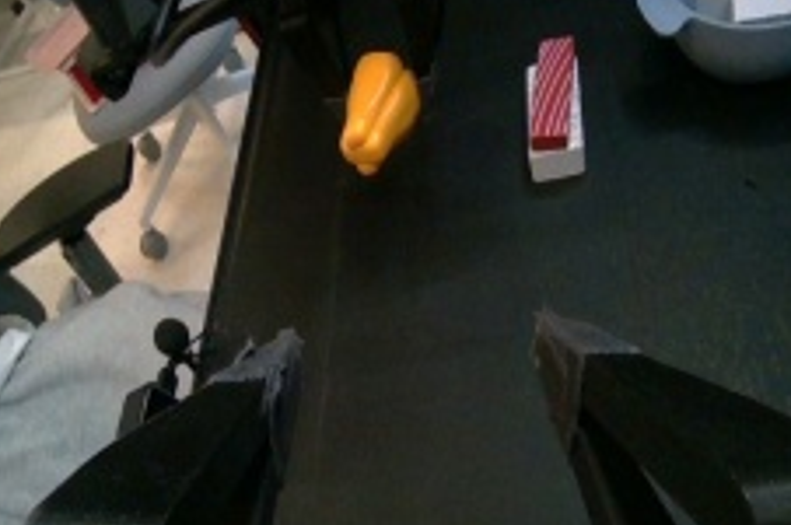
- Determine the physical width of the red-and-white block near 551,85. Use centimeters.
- Looks like 3.2 centimeters.
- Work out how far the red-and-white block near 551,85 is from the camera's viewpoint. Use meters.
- Maybe 0.372 meters.
